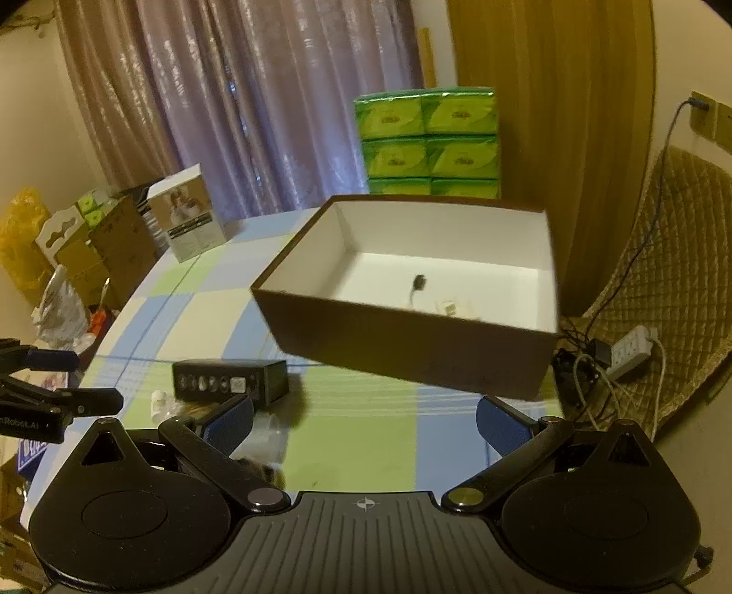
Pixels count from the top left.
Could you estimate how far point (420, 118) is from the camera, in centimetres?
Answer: About 54.2 centimetres
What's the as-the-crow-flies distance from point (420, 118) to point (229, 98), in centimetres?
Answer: About 118.1 centimetres
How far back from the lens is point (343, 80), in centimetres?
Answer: About 122.2 centimetres
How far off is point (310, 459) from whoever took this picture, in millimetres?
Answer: About 354 millimetres
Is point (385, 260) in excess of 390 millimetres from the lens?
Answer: Yes
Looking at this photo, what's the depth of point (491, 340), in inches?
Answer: About 12.1 inches
